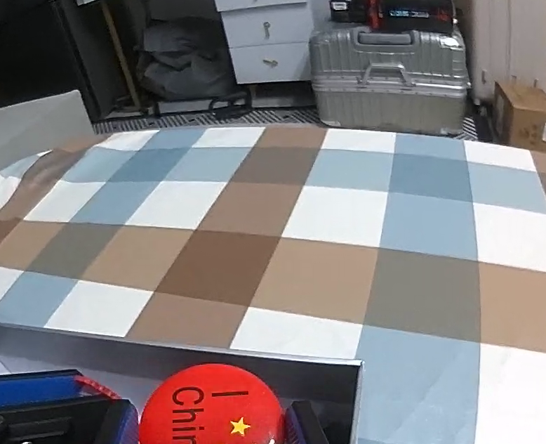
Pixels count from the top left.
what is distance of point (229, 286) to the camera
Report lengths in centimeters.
around 25.6 cm

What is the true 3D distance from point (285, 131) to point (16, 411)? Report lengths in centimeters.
around 36.2 cm

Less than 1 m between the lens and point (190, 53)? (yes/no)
no

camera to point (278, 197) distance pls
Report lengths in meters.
around 0.327 m

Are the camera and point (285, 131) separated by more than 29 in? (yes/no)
no

